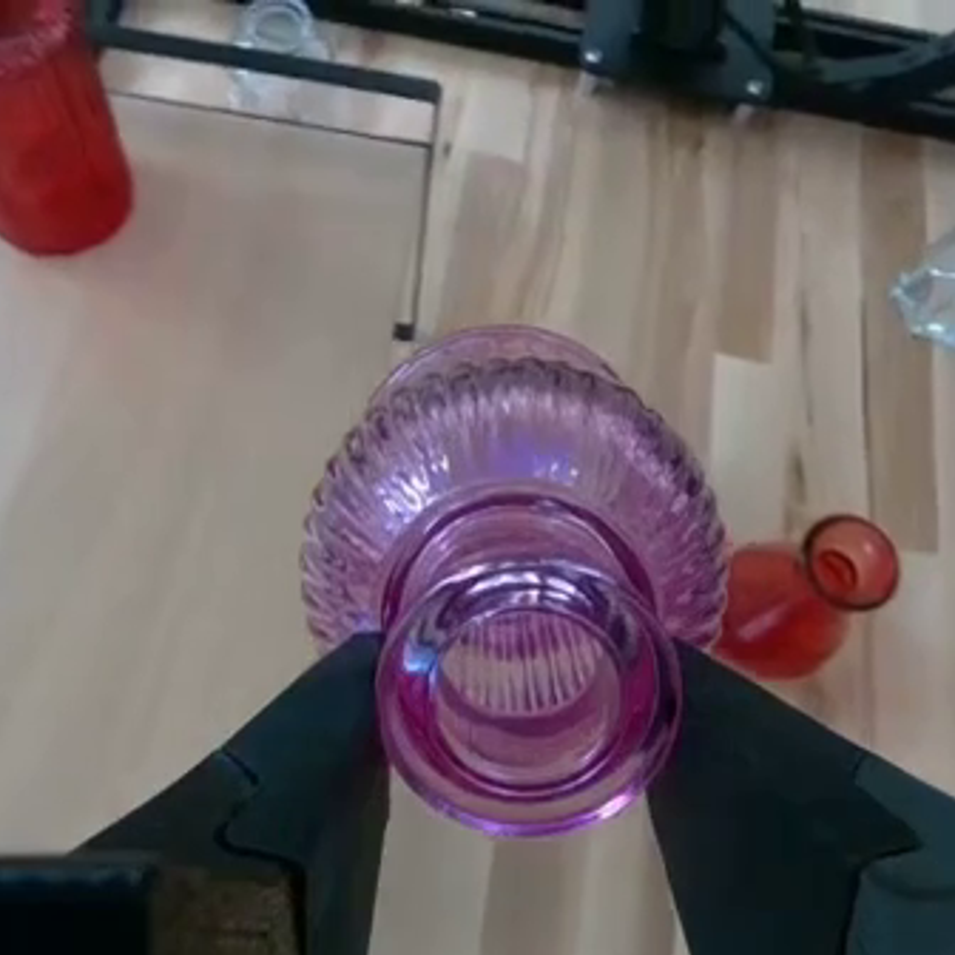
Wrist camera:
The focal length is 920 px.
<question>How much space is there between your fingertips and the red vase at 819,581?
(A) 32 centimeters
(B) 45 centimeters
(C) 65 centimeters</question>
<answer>(A) 32 centimeters</answer>
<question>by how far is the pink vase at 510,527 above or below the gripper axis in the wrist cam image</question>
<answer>2 centimeters up.</answer>
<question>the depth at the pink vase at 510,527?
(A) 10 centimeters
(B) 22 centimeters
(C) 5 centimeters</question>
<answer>(A) 10 centimeters</answer>
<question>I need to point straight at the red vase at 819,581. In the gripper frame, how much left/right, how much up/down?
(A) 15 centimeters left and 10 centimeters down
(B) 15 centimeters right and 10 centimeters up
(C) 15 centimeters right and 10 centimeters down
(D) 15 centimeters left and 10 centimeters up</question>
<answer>(C) 15 centimeters right and 10 centimeters down</answer>
